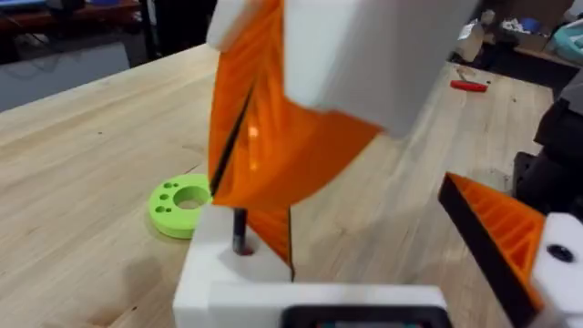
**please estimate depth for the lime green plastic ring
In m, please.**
The camera is 0.357 metres from the lime green plastic ring.

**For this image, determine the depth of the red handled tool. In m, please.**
Approximately 0.740 metres.

